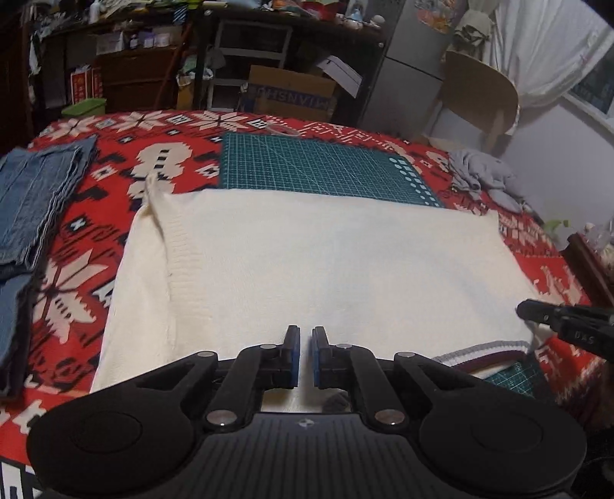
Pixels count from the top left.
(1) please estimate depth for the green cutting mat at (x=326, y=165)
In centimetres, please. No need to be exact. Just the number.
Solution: 36
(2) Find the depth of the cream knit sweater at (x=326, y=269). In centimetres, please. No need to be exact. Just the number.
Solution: 21
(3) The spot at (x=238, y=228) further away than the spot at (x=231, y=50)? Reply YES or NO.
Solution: NO
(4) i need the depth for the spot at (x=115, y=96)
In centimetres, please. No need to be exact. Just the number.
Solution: 116
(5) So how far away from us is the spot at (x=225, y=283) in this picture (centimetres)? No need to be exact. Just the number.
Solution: 18
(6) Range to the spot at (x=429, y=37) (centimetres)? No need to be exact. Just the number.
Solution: 109
